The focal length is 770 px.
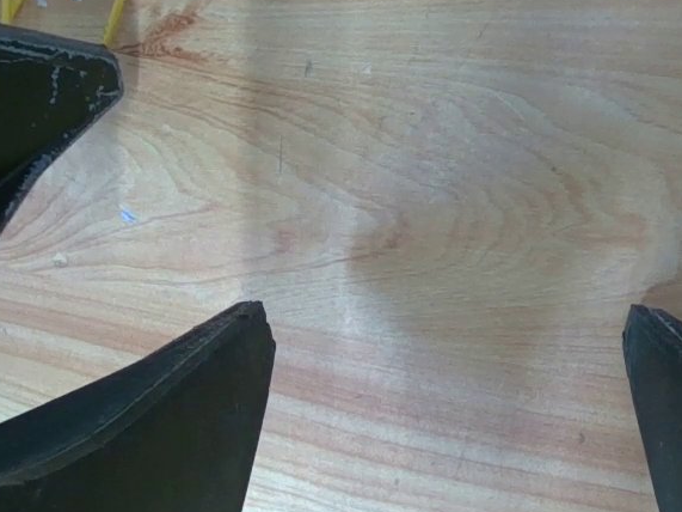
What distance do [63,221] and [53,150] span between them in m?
0.043

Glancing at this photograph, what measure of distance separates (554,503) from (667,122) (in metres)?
0.084

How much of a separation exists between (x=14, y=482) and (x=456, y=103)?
10.7cm

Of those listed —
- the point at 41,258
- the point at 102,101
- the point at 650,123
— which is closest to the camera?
the point at 650,123

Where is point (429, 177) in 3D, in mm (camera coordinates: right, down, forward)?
(19, -16, 159)

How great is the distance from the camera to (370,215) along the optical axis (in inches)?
6.58

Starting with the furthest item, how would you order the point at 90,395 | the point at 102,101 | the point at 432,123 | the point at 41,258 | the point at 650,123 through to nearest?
the point at 41,258 > the point at 102,101 > the point at 432,123 > the point at 650,123 > the point at 90,395

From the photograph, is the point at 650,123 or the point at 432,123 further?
the point at 432,123

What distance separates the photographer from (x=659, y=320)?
129mm

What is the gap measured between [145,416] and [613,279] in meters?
0.092

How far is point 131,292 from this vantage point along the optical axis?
8.04 inches

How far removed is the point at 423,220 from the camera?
162 millimetres

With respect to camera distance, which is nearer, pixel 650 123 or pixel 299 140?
pixel 650 123

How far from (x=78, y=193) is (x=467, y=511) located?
12.3 cm

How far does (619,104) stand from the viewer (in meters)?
0.137

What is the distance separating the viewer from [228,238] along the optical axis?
0.186m

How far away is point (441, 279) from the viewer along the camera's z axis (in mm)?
163

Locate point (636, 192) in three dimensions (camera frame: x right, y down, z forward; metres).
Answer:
(0.056, -0.012, 0.139)

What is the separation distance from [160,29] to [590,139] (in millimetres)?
101

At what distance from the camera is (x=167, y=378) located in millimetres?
109

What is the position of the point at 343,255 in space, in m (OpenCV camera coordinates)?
(0.001, 0.000, 0.173)

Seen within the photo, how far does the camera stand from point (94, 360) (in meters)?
0.216
